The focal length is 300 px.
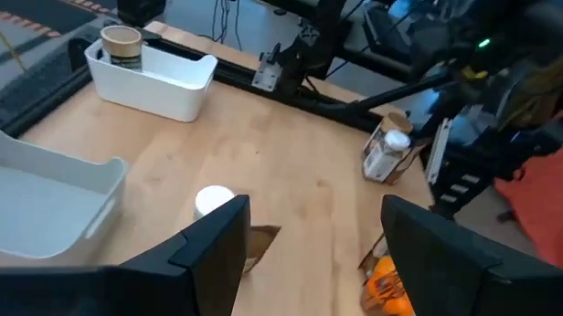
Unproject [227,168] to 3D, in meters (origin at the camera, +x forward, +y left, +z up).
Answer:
(0.510, 0.093, -0.018)

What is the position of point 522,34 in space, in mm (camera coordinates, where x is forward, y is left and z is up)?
(375, -312, 161)

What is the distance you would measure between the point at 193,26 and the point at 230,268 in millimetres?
2906

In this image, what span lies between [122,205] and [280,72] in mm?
482

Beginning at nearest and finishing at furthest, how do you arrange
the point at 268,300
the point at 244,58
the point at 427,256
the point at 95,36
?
1. the point at 427,256
2. the point at 268,300
3. the point at 95,36
4. the point at 244,58

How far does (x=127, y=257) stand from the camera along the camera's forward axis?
1.182ft

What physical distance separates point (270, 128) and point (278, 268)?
30.4 cm

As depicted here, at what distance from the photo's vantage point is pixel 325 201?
52.5 centimetres

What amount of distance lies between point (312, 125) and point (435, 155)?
29.2cm

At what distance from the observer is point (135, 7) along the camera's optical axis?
7.435 ft

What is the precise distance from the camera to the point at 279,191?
1.669 ft

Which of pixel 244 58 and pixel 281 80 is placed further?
pixel 244 58

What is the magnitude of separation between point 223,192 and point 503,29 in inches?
16.81

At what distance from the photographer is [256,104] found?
2.194 ft

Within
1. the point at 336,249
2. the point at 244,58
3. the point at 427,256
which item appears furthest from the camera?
the point at 244,58

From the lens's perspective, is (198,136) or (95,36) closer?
(198,136)

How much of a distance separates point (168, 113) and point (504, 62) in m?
0.54

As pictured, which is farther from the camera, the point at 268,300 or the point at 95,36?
the point at 95,36

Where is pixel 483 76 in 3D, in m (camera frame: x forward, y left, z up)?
(0.426, -0.296, 0.120)

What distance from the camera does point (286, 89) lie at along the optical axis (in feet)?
2.25

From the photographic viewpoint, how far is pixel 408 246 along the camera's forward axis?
0.09 m

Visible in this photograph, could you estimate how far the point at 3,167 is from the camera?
387 millimetres

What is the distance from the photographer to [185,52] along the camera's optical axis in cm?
70.2
